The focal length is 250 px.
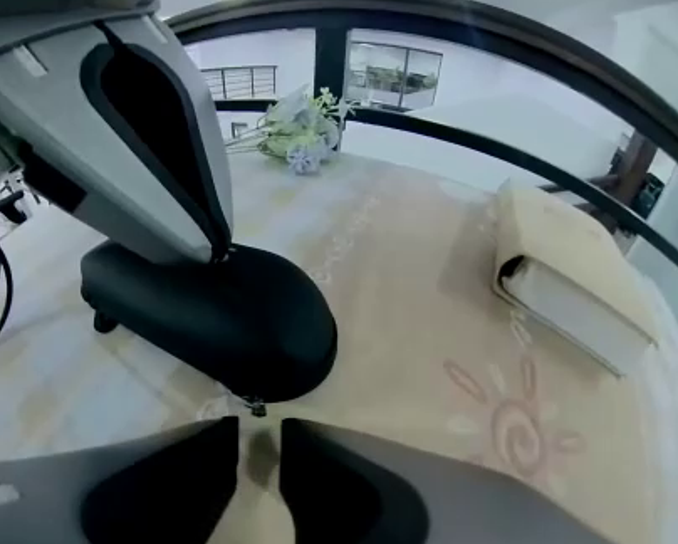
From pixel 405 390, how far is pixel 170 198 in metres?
0.14

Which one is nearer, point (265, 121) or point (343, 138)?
point (265, 121)

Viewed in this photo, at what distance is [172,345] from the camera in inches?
3.50

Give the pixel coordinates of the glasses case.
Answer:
(220, 313)

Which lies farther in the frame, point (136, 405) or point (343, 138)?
point (343, 138)

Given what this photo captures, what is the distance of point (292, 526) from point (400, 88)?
21.494ft

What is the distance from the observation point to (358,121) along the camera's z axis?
48.1 centimetres

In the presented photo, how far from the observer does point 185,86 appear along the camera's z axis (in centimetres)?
8.1

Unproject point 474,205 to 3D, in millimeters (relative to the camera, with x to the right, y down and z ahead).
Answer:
(178, -86, 331)

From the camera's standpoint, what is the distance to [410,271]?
0.21 m

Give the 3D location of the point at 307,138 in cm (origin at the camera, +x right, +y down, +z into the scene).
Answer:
(-3.1, -16.4, 29.7)

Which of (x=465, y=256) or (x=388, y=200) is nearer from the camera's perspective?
(x=465, y=256)

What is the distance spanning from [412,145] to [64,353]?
594 millimetres

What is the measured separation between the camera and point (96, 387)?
0.09 meters

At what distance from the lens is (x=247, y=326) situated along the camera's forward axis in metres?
0.09

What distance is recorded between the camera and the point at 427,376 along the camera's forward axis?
0.14 meters

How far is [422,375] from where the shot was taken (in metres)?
0.14

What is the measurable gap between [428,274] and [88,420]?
248mm
